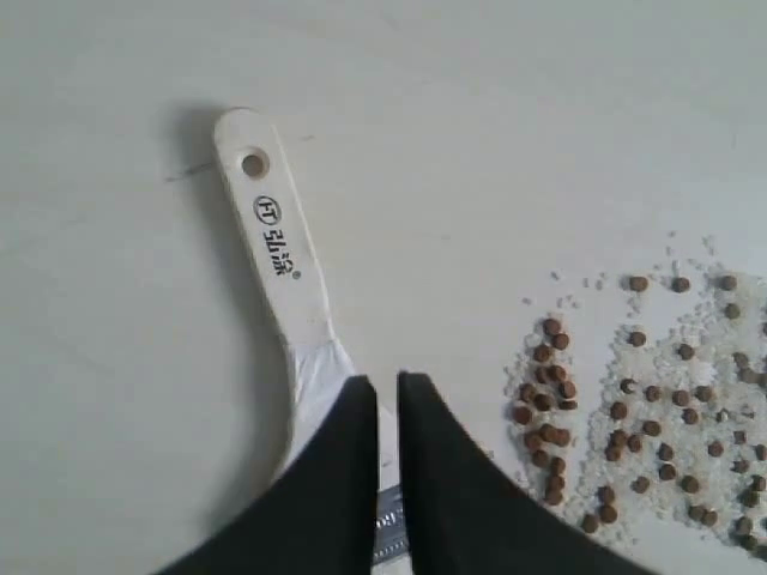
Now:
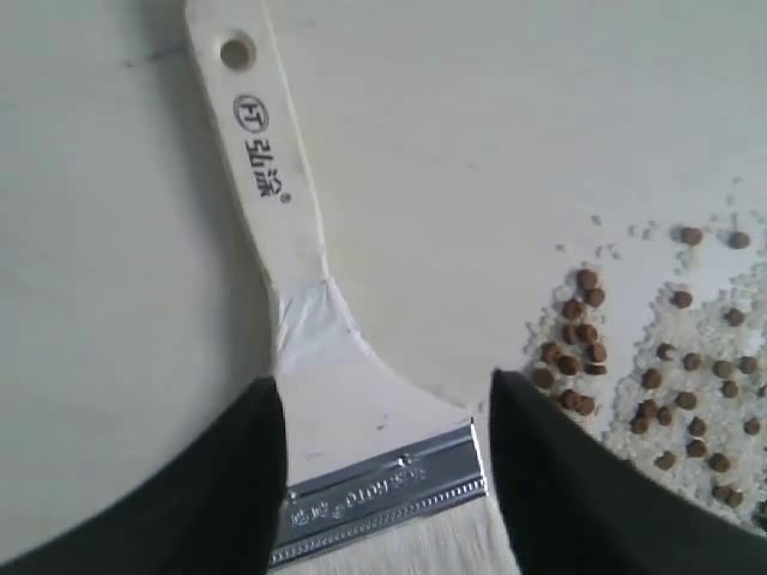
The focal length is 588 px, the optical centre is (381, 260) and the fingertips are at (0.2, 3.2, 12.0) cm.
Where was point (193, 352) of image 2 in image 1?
[226, 409]
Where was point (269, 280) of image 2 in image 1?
[285, 343]
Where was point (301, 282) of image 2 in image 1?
[311, 343]
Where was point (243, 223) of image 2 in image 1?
[263, 297]
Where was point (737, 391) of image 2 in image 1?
[697, 417]
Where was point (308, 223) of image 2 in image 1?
[315, 294]
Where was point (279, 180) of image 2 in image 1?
[291, 261]
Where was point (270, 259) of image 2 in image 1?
[285, 325]
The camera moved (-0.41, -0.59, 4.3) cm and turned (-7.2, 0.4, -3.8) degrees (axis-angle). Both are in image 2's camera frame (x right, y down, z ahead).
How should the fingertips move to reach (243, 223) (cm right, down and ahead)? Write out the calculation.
Same point in image 1: (263, 297)
Lens distortion: small
With the camera's turn undone = (263, 297) rotated by (7.2, -0.4, 3.8) degrees = (259, 215)
Disparity in x = 259 − 243 = 16 px
Pixels from centre = 259 − 381 = -122 px
Depth = (focal length × move right − pixels from centre × move ahead) / disparity = (588 × (-0.41) − (-122) × 4.3) / 16 = (-241.08 − (-524.6)) / 16 = 283.52 / 16 = 17.7 cm
Right of the camera = (x − centre x) × depth / focal length = (243 − 381) × 17.7 / 588 = -4.2 cm
Down from the camera = (y − centre y) × depth / focal length = (223 − 260) × 17.7 / 588 = -1.1 cm
From the fingertips = (right, down, depth) − fingertips = (-4.2, -1.1, 17.7) − (0.2, 3.2, 12.0) = (-4.4, -4.3, 5.7) cm
Between the fingers? no
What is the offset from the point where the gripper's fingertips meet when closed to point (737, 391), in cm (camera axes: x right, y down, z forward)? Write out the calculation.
Same point in image 1: (697, 417)
Lens distortion: small
With the camera's turn undone = (697, 417) rotated by (7.2, -0.4, 3.8) degrees = (675, 359)
Disparity in x = 675 − 737 = -62 px
Pixels from centre = 675 − 381 = 294 px
Depth = (focal length × move right − pixels from centre × move ahead) / disparity = (588 × (-0.41) − 294 × 4.3) / (-62) = (-241.08 − 1264.2) / (-62) = -1505.28 / (-62) = 24.3 cm
Right of the camera ≈ 14.6 cm
Down from the camera ≈ 5.3 cm
From the fingertips = (right, down, depth) − fingertips = (14.6, 5.3, 24.3) − (0.2, 3.2, 12.0) = (14.4, 2.1, 12.3) cm
Between the fingers? no
